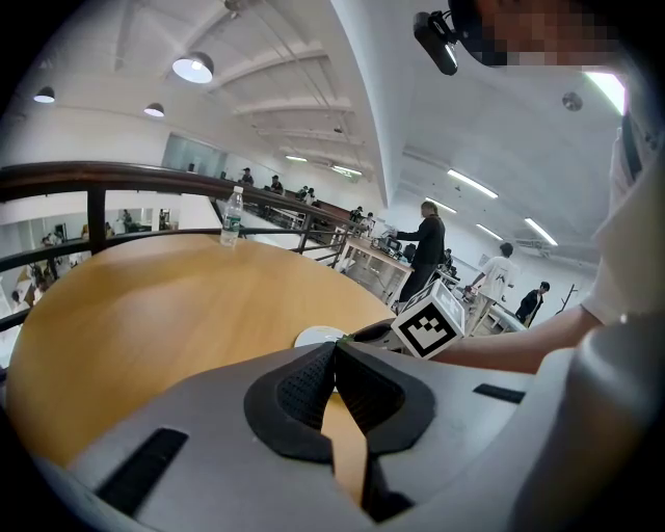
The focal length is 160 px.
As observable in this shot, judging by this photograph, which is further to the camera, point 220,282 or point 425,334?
point 220,282

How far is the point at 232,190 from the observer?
58.9 centimetres

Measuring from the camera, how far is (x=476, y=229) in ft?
15.650

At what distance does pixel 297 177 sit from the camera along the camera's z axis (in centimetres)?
578.4

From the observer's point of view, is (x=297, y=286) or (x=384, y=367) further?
(x=297, y=286)

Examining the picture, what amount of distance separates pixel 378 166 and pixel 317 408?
328.6 cm

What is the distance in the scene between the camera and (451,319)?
0.491 ft

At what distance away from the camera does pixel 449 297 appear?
7.27 inches

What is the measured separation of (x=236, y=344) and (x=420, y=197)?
6.532 m

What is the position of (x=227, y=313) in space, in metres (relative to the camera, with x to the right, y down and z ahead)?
(-0.222, 0.103, 0.285)

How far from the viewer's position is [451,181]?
3.779 m

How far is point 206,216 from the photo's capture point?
280.7cm

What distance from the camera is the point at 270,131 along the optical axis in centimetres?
444.3

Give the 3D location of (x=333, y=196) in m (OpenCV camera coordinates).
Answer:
(0.007, -2.591, 5.730)

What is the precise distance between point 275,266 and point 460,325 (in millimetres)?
557

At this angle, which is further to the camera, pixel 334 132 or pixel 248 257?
pixel 334 132

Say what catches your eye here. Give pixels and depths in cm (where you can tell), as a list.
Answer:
- white plate [318, 338]: 32.0 cm
- clear water bottle [231, 216]

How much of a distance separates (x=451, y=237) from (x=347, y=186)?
14.504 ft
